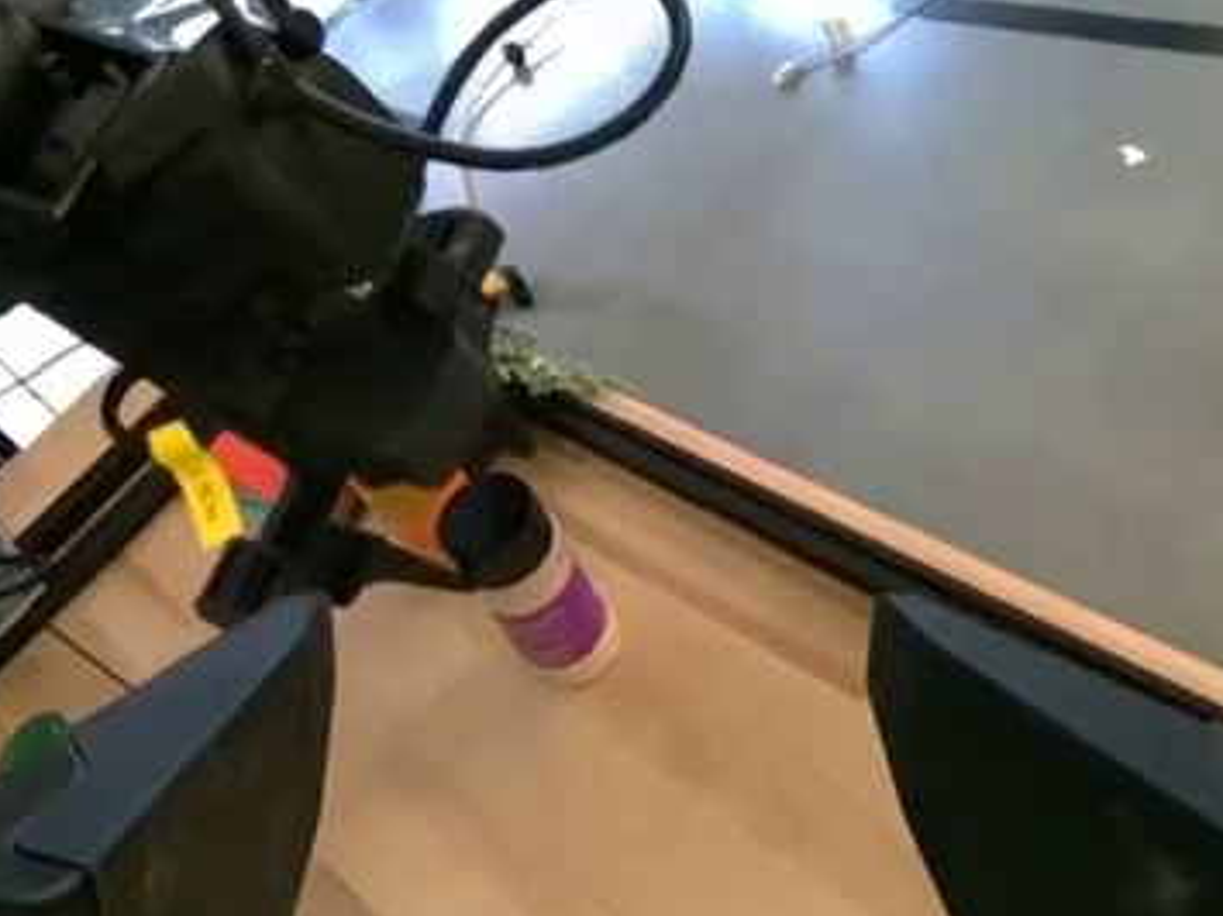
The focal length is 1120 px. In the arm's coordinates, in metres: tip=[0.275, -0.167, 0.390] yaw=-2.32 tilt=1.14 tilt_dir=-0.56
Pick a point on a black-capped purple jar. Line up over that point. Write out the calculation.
Black-capped purple jar: pixel (546, 590)
Spot straight below the gripper: below the picture
Offset right in the picture ≈ -0.108 m
Offset up in the picture ≈ 0.229 m
Picture right, in the arm's axes = (cos(yaw), sin(yaw)) = (cos(-2.32), sin(-2.32)) = (-0.681, -0.732)
Picture up, in the arm's axes = (-sin(yaw), cos(yaw)) = (0.732, -0.681)
Move = offset right · picture right + offset up · picture up = -0.108 · (-0.681, -0.732) + 0.229 · (0.732, -0.681) = (0.241, -0.077) m
Goal = tip + move = (0.275, -0.167) + (0.241, -0.077) = (0.516, -0.244) m
Length of the move = √(0.241² + (-0.077)²) = 0.253 m
Lined up already (within 0.02 m)? 0.253 ≥ 0.02, so no
